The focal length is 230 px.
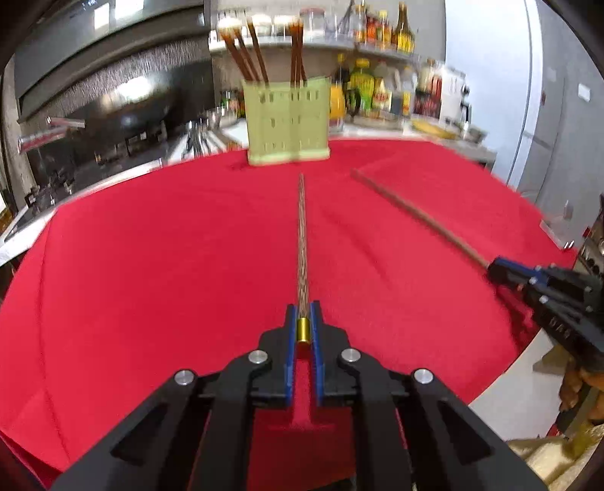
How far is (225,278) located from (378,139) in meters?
0.484

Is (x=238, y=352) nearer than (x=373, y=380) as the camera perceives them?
No

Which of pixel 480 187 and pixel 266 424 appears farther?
pixel 480 187

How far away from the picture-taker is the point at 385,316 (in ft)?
0.495

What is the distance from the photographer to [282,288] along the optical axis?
17.1cm

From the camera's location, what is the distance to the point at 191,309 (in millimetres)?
154

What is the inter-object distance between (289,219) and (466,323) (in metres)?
0.190

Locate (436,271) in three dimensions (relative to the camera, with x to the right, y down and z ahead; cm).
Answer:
(11.7, 2.2, 18.1)

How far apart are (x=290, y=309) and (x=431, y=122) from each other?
2.657ft

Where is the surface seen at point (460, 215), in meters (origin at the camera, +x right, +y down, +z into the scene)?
(0.204, -0.041, 0.252)

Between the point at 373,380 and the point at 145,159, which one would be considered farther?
the point at 145,159

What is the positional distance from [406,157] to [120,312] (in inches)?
19.15

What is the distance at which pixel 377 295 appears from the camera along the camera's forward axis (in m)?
0.165

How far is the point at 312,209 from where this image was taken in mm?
252

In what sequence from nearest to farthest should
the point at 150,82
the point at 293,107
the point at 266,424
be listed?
1. the point at 266,424
2. the point at 293,107
3. the point at 150,82

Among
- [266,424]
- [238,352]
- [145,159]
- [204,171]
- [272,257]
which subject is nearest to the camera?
[266,424]

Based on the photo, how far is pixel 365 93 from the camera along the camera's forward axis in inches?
29.67

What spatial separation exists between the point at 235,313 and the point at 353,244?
0.386ft

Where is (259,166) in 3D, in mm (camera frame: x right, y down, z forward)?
(-67, -125, 351)

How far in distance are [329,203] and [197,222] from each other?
0.146 meters

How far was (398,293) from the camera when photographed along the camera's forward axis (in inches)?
6.50

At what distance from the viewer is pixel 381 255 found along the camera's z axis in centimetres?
19.6

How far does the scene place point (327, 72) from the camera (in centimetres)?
71.6
